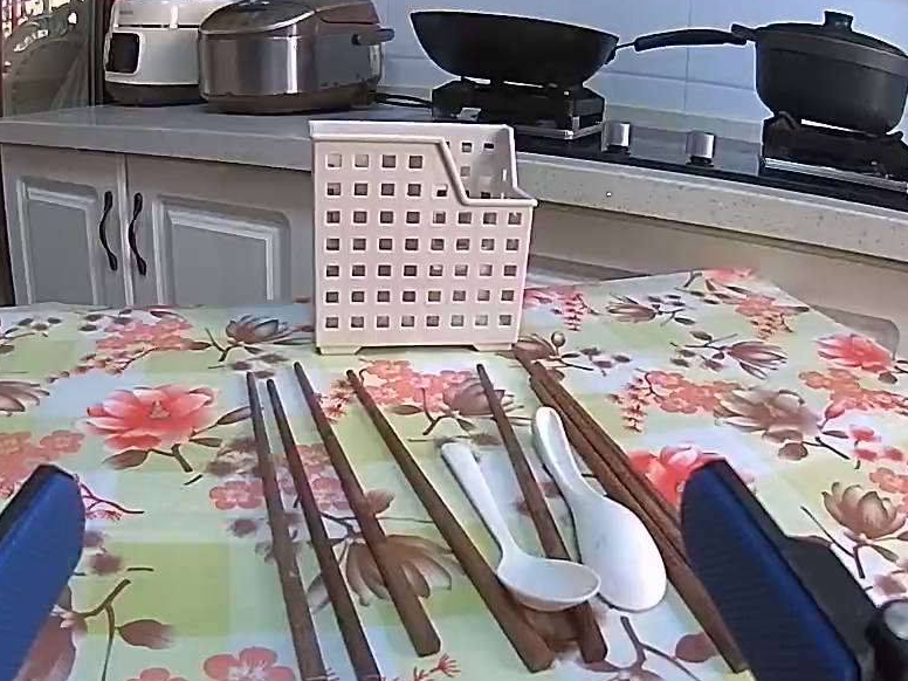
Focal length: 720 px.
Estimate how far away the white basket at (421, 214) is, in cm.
46.7
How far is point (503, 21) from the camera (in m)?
0.88
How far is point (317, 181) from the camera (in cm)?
44.3
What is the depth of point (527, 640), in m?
0.23
